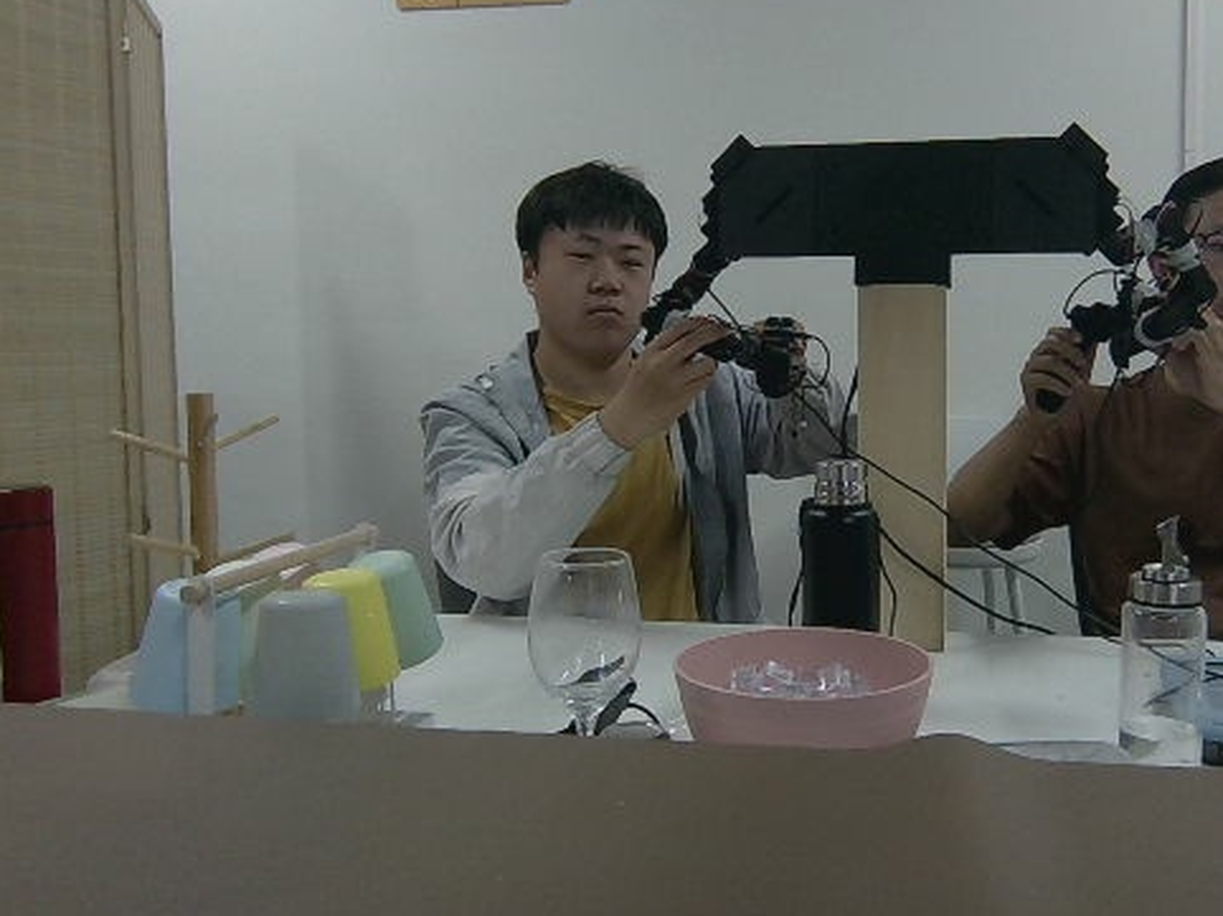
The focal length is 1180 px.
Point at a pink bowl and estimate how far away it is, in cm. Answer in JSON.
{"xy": [724, 716], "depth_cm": 80.9}
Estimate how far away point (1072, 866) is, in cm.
52.9
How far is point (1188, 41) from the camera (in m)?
2.421
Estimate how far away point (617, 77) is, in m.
2.588
